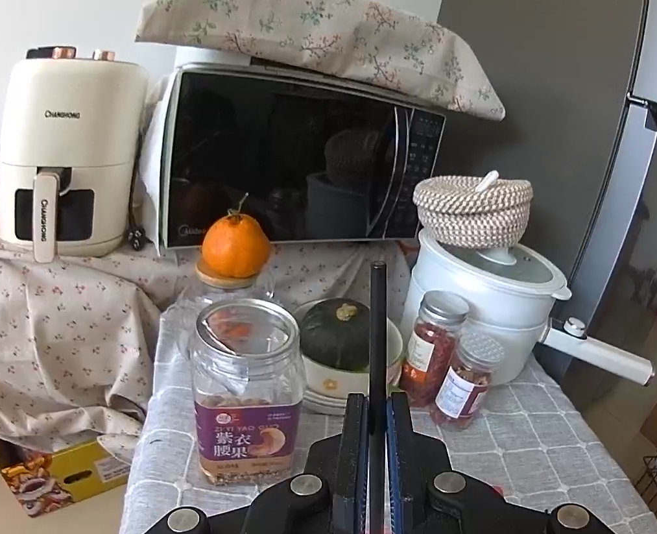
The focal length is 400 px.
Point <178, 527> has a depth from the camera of 62 mm.
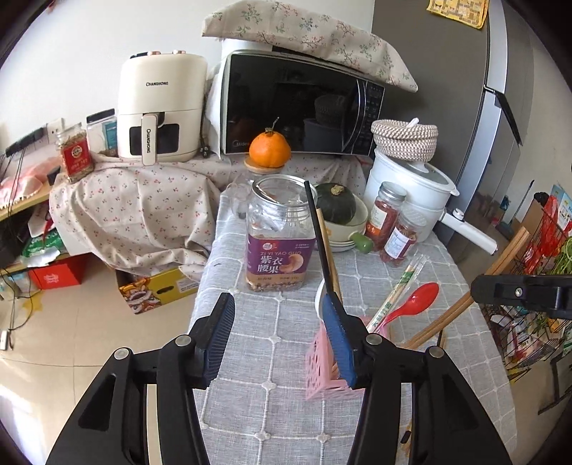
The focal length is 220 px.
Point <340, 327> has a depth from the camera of 85 mm.
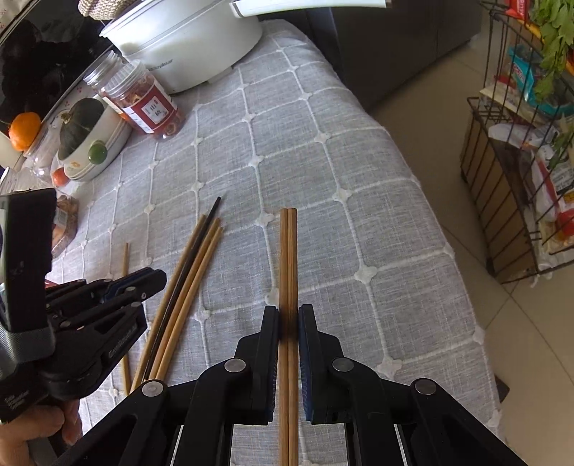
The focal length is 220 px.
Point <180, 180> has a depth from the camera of 290 mm.
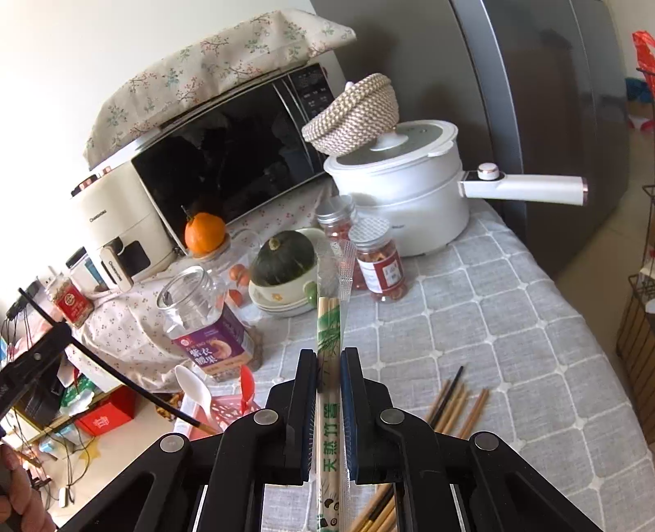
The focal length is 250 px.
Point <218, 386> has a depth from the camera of 432 mm.
